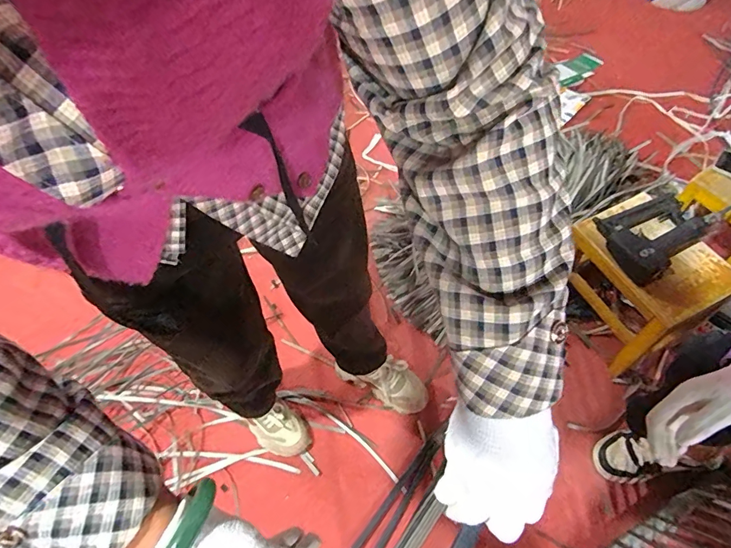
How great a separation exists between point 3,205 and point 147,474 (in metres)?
0.184

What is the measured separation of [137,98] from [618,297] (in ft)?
3.761

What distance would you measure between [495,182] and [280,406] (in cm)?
82.4

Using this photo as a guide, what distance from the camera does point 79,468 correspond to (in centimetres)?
26.5

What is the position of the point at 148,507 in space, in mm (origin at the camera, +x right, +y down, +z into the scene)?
(-133, 145, 276)

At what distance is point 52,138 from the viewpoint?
7.25 inches

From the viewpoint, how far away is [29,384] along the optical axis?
0.931ft

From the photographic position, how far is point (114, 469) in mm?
275

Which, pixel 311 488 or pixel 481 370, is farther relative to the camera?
pixel 311 488

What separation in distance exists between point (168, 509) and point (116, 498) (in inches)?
1.27

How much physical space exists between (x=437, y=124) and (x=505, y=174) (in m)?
0.050

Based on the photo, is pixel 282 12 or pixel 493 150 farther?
pixel 493 150

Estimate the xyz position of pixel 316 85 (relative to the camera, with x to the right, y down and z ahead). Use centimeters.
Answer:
(-4.0, -15.9, 36.4)

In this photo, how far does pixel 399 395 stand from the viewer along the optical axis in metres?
0.926

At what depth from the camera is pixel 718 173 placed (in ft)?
2.837

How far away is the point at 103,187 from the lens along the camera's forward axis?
20.8 cm

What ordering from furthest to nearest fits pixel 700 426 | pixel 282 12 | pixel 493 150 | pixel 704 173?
1. pixel 704 173
2. pixel 700 426
3. pixel 493 150
4. pixel 282 12

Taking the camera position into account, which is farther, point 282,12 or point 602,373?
point 602,373

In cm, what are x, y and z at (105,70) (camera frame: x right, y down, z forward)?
(-9.5, -7.5, 16.6)

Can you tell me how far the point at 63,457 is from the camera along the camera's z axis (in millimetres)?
262

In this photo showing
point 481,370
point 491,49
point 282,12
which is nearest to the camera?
point 282,12

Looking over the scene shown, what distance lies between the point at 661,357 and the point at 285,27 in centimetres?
107.2

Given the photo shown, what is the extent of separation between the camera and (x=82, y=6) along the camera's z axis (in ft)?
0.484
